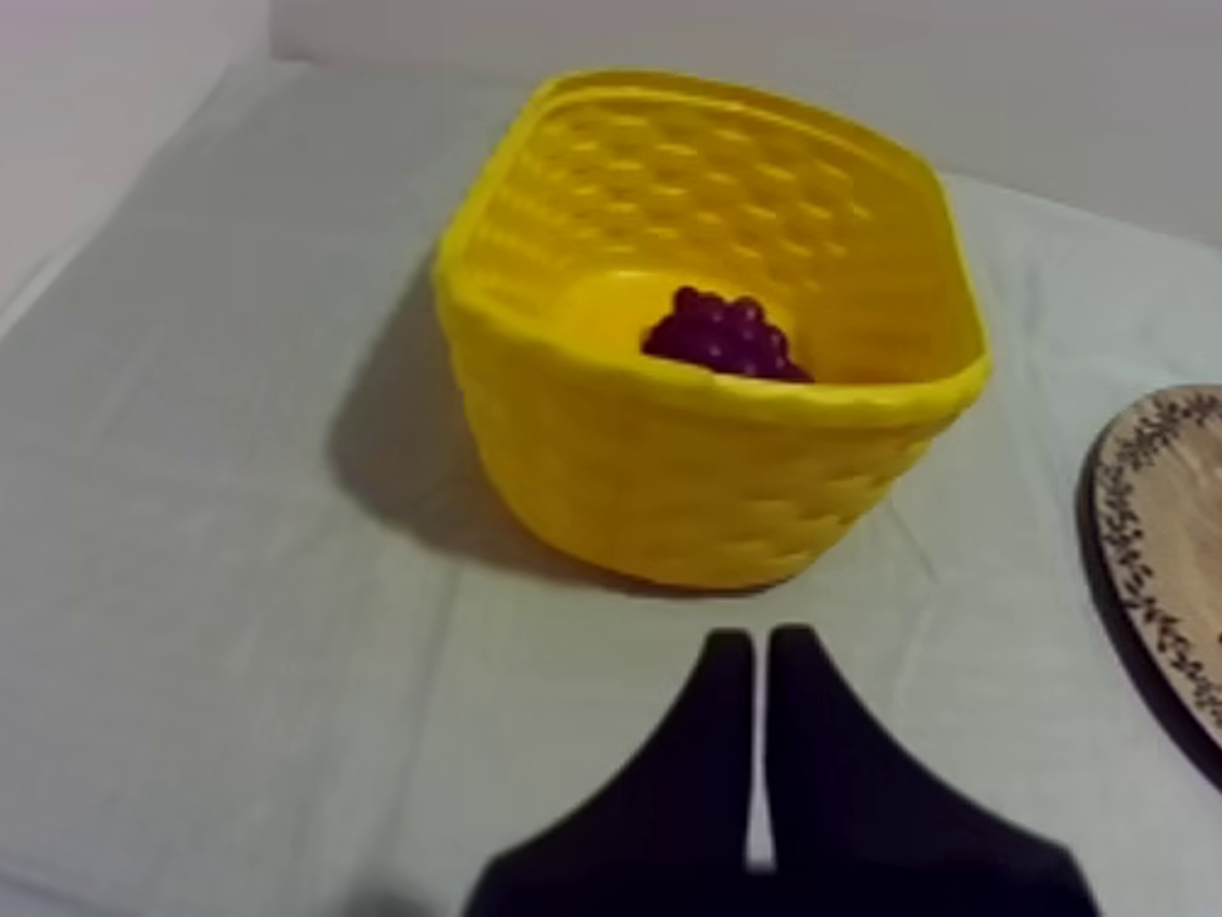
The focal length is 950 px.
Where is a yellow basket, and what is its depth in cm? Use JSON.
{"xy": [689, 471], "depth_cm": 29.8}
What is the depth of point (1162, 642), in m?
0.374
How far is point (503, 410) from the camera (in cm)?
30.1
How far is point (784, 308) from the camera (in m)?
0.494
